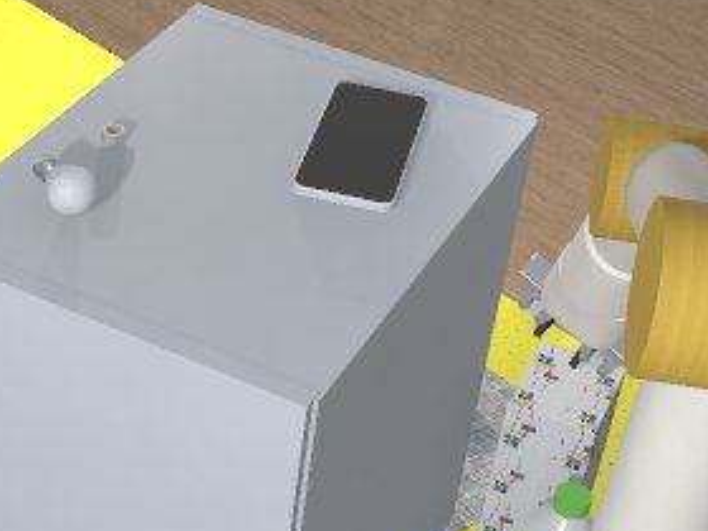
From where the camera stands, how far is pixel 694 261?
2.057 feet

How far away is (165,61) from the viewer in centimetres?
131.2

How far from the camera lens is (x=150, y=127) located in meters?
1.24

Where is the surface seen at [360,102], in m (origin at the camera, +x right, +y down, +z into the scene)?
(0.004, -0.122, 1.280)

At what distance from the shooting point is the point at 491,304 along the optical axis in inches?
54.40

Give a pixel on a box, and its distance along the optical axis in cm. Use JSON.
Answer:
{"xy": [544, 443], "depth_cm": 142.0}

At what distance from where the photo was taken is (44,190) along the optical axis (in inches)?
45.53

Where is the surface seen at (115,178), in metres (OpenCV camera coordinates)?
(-0.166, -0.061, 1.179)

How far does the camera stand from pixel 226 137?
4.055ft

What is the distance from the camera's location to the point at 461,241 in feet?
3.97

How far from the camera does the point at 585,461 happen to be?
4.637 ft

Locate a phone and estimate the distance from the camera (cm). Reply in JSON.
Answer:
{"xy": [362, 147], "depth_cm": 123.0}
